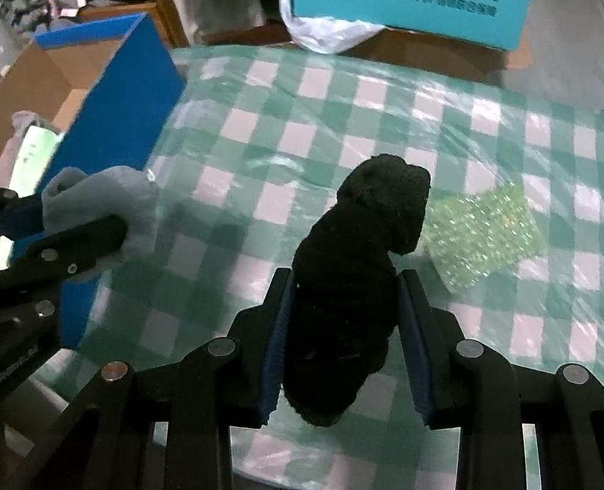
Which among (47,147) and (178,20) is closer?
(47,147)

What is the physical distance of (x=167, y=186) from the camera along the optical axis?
32.1 cm

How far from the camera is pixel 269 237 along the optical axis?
310 millimetres

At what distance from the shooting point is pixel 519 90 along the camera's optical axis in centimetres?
75.6

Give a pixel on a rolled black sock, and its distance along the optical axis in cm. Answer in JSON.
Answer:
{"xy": [354, 256], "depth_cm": 11.7}

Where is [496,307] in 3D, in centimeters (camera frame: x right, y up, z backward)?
(15.9, -5.8, -26.8)

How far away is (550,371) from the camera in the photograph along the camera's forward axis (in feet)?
0.78

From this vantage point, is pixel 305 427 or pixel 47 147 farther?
pixel 47 147

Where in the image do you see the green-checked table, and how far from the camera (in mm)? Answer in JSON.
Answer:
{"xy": [565, 162], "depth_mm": 286}

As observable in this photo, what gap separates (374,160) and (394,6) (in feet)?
1.39

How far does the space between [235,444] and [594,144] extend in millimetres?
439

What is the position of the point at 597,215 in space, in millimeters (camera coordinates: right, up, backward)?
(289, 18, -267)

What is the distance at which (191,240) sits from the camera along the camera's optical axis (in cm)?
30.7

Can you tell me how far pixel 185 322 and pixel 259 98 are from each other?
22.9 centimetres

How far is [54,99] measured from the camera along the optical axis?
1.286ft

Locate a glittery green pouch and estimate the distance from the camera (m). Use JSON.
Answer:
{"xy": [484, 227], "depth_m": 0.279}

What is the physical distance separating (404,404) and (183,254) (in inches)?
8.56

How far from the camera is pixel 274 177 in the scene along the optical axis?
0.33m

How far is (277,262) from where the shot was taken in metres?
0.30

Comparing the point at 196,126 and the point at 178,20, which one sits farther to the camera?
the point at 178,20
